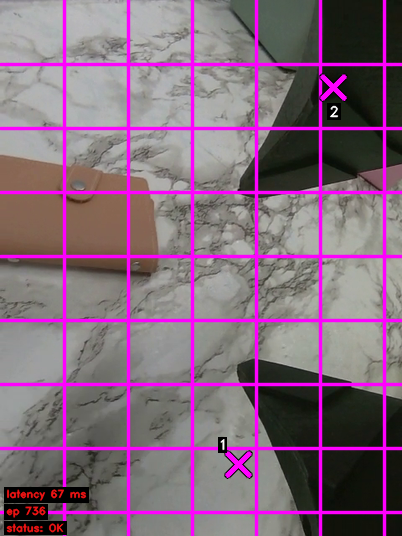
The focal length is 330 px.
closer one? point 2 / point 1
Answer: Closer: point 2
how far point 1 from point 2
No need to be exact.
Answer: roughly 8 inches
